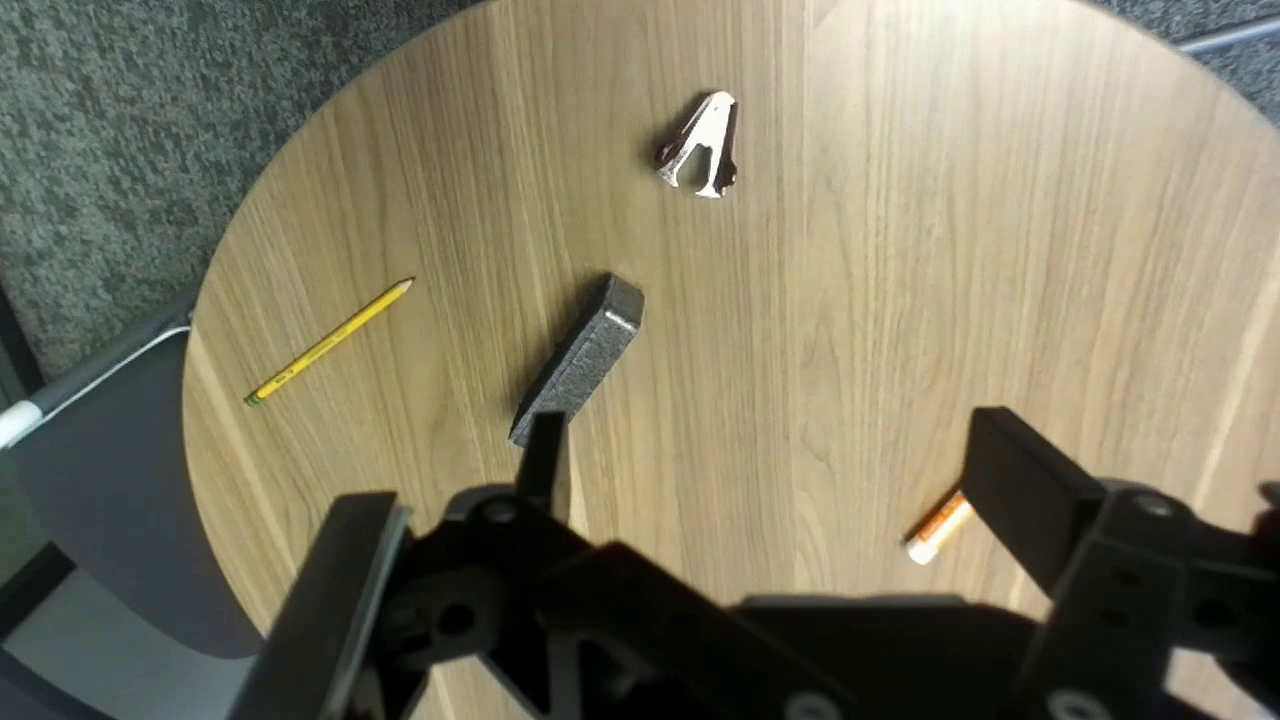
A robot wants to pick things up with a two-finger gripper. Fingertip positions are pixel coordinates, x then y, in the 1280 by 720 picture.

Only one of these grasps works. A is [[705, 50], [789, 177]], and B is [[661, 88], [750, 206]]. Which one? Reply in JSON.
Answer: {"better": "B", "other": "slips"}

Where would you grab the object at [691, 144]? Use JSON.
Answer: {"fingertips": [[669, 111], [746, 184]]}

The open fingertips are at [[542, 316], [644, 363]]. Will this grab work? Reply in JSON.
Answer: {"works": true}

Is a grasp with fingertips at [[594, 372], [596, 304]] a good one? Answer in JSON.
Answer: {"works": false, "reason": "too_narrow"}

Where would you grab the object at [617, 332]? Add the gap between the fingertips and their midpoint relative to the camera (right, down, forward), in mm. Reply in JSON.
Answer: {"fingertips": [[561, 320], [628, 357]], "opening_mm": 51, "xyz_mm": [-33, -16, 487]}

